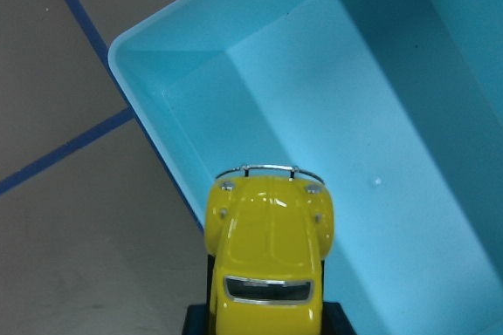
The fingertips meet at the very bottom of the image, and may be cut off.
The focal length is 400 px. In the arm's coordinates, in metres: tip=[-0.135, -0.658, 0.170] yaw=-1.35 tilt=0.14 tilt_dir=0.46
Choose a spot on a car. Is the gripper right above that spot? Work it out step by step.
Car: pixel (266, 276)
Spot straight below the gripper: (264, 329)
Error right in the image ≈ 0.001 m
Error up in the image ≈ 0.025 m
Image right, in the arm's axes = (cos(yaw), sin(yaw)) = (cos(-1.35), sin(-1.35)) = (0.219, -0.976)
Image up, in the arm's axes = (-sin(yaw), cos(yaw)) = (0.976, 0.219)
Move = error right × image right + error up × image up = 0.001 × (0.219, -0.976) + 0.025 × (0.976, 0.219) = (0.025, 0.004) m
Goal = tip + move = (-0.135, -0.658) + (0.025, 0.004) = (-0.110, -0.654) m
Length of the move = √(0.025² + 0.004²) = 0.025 m
Lined up (within 0.02 m)? 0.025 ≥ 0.02, so no
